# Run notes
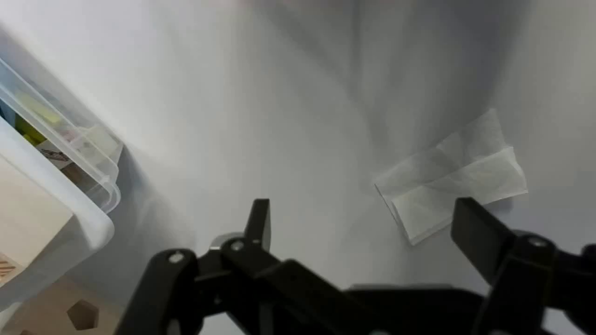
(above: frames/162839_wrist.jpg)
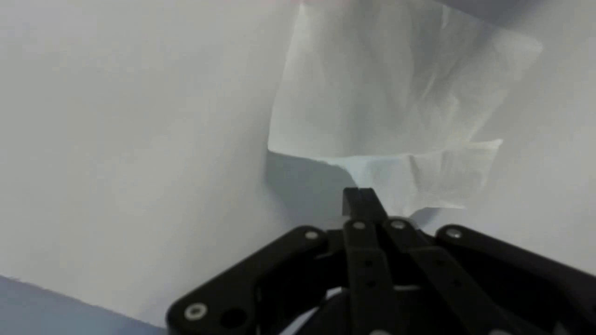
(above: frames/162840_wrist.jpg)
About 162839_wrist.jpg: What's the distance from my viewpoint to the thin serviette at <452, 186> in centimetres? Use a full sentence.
The thin serviette at <452, 186> has a depth from the camera of 45.9 centimeters.
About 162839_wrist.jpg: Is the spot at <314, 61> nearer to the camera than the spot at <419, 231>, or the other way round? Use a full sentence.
Of the spot at <419, 231> and the spot at <314, 61>, the lower depth value goes to the spot at <314, 61>.
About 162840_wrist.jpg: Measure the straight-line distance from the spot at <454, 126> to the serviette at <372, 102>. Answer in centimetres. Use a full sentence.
Measured in 3D, the distance from the spot at <454, 126> to the serviette at <372, 102> is 7.0 centimeters.
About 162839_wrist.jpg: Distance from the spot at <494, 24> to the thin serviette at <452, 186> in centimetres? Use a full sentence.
The thin serviette at <452, 186> and the spot at <494, 24> sit about 20.1 centimeters from each other.
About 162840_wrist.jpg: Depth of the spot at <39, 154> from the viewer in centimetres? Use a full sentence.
The depth of the spot at <39, 154> is 29.2 centimeters.
